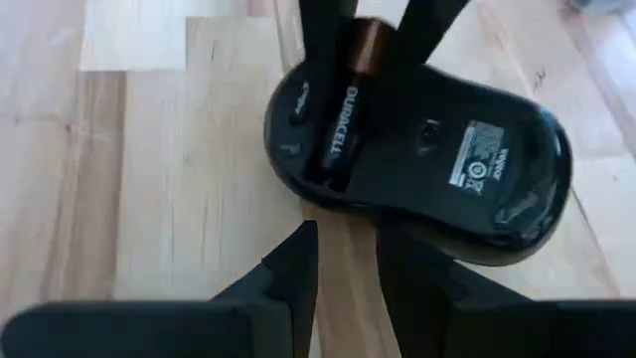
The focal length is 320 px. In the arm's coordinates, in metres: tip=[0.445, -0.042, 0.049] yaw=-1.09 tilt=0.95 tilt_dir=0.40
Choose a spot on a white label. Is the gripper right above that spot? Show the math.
White label: pixel (481, 165)
Spot straight below the gripper: (339, 263)
Offset right in the picture: about 0.042 m
Offset up in the picture: about 0.020 m
Picture right, in the arm's axes = (cos(yaw), sin(yaw)) = (cos(-1.09), sin(-1.09)) = (0.462, -0.887)
Picture up, in the arm's axes = (-sin(yaw), cos(yaw)) = (0.887, 0.462)
Move = offset right * picture right + offset up * picture up = 0.042 * (0.462, -0.887) + 0.020 * (0.887, 0.462) = (0.037, -0.028) m
Target = tip + move = (0.445, -0.042) + (0.037, -0.028) = (0.482, -0.070) m
Distance to move = sqrt(0.037^2 + (-0.028)^2) = 0.046 m
Lined up (within 0.02 m)? 0.046 >= 0.02, so no
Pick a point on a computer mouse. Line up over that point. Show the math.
Computer mouse: pixel (417, 158)
Spot straight below the gripper: (339, 263)
Offset right in the picture: about 0.021 m
Offset up in the picture: about 0.023 m
Picture right, in the arm's axes = (cos(yaw), sin(yaw)) = (cos(-1.09), sin(-1.09)) = (0.462, -0.887)
Picture up, in the arm's axes = (-sin(yaw), cos(yaw)) = (0.887, 0.462)
Move = offset right * picture right + offset up * picture up = 0.021 * (0.462, -0.887) + 0.023 * (0.887, 0.462) = (0.030, -0.008) m
Target = tip + move = (0.445, -0.042) + (0.030, -0.008) = (0.475, -0.050) m
Distance to move = sqrt(0.030^2 + (-0.008)^2) = 0.031 m
Lined up before moving (within 0.02 m)? 0.031 >= 0.02, so no
